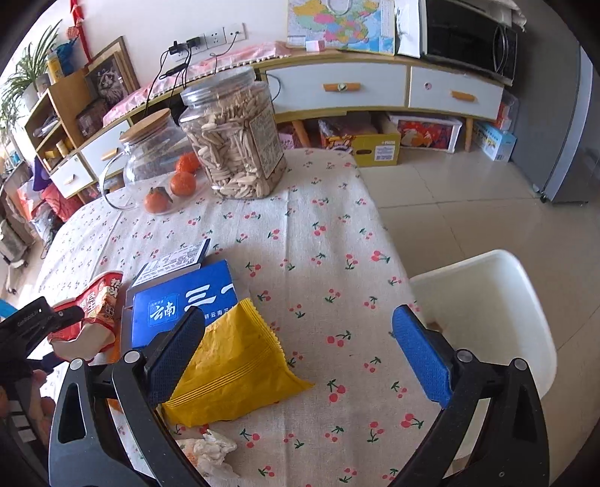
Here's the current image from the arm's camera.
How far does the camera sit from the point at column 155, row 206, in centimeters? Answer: 27.8 centimeters
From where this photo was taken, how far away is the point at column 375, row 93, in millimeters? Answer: 631 millimeters
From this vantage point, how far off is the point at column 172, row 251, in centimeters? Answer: 24.6 centimeters
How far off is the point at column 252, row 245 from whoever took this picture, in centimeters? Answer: 23.2 centimeters
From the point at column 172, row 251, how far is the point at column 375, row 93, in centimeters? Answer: 76.6 centimeters
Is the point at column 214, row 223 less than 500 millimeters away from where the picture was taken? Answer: Yes
